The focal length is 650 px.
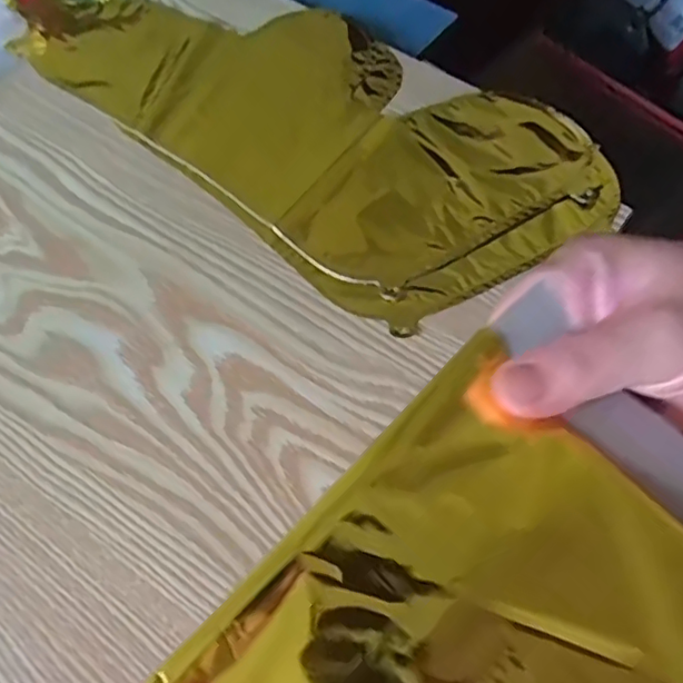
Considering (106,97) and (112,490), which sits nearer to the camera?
(112,490)

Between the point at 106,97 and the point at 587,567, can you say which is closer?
the point at 587,567

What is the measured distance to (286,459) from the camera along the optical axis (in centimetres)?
33.8

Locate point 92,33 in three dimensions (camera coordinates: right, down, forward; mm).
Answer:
(-190, -235, 513)

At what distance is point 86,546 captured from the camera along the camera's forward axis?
31.3 centimetres

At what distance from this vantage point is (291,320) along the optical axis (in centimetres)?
38.4

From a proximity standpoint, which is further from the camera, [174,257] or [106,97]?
[106,97]

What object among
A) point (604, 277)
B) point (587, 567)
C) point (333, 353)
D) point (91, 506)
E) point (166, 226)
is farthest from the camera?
point (166, 226)

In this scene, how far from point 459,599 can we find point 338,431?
172 mm

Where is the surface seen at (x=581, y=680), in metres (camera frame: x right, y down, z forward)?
(0.065, 0.092, 0.172)

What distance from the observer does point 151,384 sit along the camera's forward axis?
0.360m

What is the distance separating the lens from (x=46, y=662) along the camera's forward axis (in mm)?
287

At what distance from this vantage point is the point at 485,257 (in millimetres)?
407

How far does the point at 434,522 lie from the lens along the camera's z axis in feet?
0.623

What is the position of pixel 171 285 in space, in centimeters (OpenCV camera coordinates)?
(-10.2, -3.4, 39.5)

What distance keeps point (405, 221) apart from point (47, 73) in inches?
11.40

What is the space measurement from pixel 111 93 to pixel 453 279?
285 millimetres

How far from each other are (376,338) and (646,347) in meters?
0.200

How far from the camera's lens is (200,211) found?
1.397 ft

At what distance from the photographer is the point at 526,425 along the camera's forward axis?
202 millimetres

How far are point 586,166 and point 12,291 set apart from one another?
0.378 meters

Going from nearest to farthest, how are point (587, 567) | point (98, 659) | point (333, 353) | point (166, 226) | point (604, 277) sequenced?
point (587, 567), point (604, 277), point (98, 659), point (333, 353), point (166, 226)

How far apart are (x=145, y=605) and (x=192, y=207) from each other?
0.246 metres
